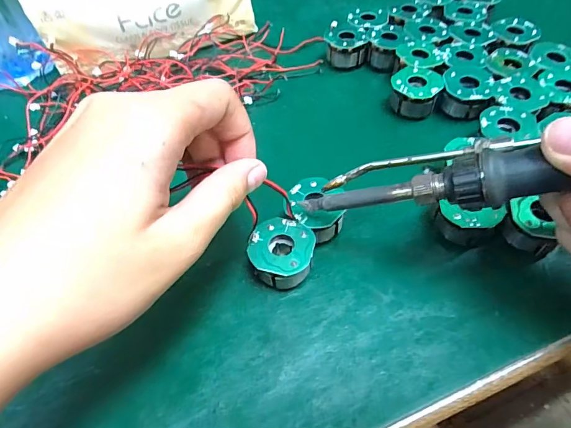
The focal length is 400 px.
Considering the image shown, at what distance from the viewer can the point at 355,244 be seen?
0.215 m

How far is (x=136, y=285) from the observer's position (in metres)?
0.118

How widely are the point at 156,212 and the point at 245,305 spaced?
8.9cm

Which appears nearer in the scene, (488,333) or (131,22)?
(488,333)

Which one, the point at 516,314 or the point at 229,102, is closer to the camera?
the point at 229,102

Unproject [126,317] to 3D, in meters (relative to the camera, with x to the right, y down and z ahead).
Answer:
(-0.048, 0.031, 0.119)

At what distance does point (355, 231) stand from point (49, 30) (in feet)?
0.819

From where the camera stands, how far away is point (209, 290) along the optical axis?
0.666 feet

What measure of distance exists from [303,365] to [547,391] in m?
0.942

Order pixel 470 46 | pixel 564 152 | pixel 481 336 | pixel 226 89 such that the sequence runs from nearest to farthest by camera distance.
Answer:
pixel 564 152 → pixel 226 89 → pixel 481 336 → pixel 470 46

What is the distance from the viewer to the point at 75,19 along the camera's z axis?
28.0 centimetres

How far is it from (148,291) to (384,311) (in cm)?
11.4

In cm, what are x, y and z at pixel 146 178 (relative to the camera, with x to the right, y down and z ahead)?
(-4.1, -1.1, 11.8)

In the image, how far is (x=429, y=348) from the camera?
6.98 inches

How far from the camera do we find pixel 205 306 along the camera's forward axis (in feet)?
0.649

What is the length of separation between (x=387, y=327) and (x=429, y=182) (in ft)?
0.235

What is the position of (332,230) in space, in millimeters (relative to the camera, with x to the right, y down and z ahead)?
(25, 9, 208)

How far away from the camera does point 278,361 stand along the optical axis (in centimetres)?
17.9

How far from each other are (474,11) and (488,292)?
0.224 m

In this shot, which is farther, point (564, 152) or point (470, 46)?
point (470, 46)

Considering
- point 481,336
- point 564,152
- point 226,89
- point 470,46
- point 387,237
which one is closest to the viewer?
point 564,152

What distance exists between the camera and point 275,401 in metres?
0.170

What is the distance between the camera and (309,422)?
163 millimetres
